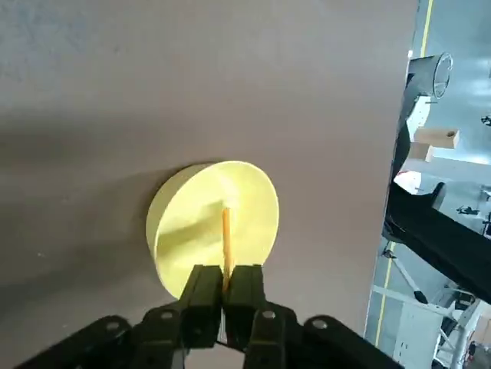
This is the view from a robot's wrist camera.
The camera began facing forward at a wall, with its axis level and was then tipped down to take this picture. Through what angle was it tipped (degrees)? Around 47 degrees
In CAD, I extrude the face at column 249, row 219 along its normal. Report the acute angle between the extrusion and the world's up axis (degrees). Around 72 degrees
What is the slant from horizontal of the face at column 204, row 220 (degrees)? Around 2 degrees
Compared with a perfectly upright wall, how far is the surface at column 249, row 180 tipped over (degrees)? Around 17 degrees
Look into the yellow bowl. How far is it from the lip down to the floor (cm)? Around 4.4 cm
